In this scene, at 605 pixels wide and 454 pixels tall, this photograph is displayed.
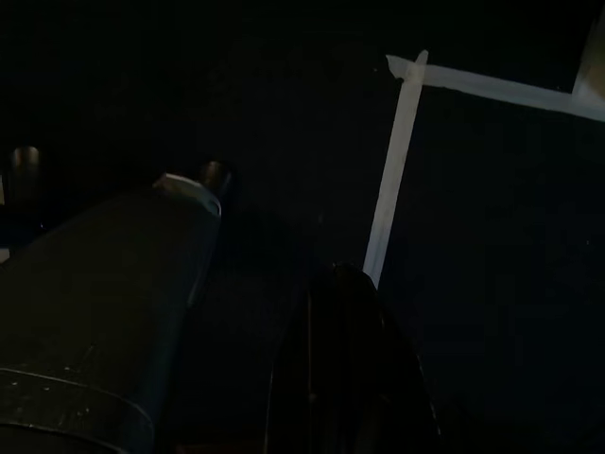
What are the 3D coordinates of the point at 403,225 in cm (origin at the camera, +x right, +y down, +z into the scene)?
(16.8, 0.5, 64.2)

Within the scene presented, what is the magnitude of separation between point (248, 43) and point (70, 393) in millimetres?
586

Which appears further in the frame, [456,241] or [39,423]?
[456,241]

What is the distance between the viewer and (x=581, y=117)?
0.639 meters

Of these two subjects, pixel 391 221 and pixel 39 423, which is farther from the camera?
pixel 391 221

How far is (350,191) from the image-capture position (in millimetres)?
643

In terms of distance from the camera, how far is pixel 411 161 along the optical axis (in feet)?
2.045

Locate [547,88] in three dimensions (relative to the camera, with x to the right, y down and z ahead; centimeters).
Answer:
(40.8, -22.3, 63.6)

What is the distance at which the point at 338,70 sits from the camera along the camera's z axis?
0.606 m

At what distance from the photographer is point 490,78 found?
60.8cm

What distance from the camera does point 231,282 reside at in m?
0.645

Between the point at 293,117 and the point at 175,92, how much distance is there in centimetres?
18.5

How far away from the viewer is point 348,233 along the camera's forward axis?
656 mm

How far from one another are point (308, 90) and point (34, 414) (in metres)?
0.575

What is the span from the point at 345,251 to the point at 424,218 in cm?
14.4

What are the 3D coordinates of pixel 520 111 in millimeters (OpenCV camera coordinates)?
(358, -183, 628)

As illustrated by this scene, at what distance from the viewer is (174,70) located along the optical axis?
0.576m

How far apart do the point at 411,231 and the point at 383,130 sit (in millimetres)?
174

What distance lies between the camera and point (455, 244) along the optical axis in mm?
662
